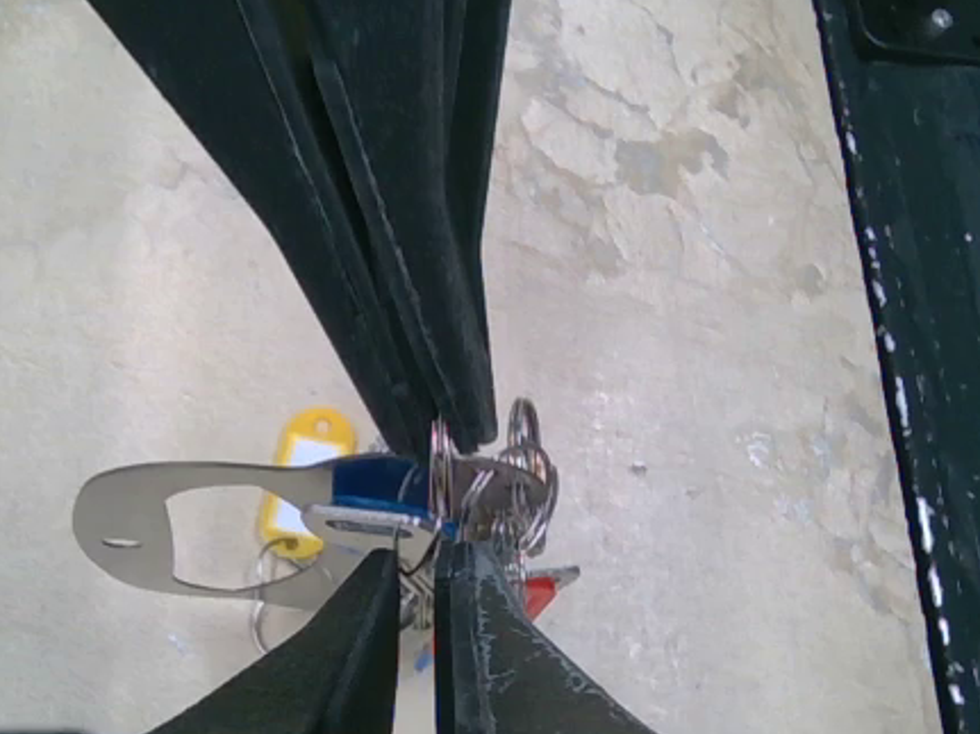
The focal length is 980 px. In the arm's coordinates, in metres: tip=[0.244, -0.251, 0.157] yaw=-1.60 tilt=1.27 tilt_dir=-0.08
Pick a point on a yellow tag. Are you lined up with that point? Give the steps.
Yellow tag: pixel (317, 435)
Spot straight below the gripper: (378, 696)
Offset right in the picture ≈ -0.022 m
Offset up in the picture ≈ 0.078 m
Picture right, in the arm's axes = (cos(yaw), sin(yaw)) = (cos(-1.60), sin(-1.60)) = (-0.029, -1.000)
Picture up, in the arm's axes = (-sin(yaw), cos(yaw)) = (1.000, -0.029)
Move = offset right × picture right + offset up × picture up = -0.022 × (-0.029, -1.000) + 0.078 × (1.000, -0.029) = (0.079, 0.020) m
Target = tip + move = (0.244, -0.251) + (0.079, 0.020) = (0.323, -0.231) m
Length of the move = √(0.079² + 0.020²) = 0.081 m
Lined up (within 0.02 m)? 0.081 ≥ 0.02, so no
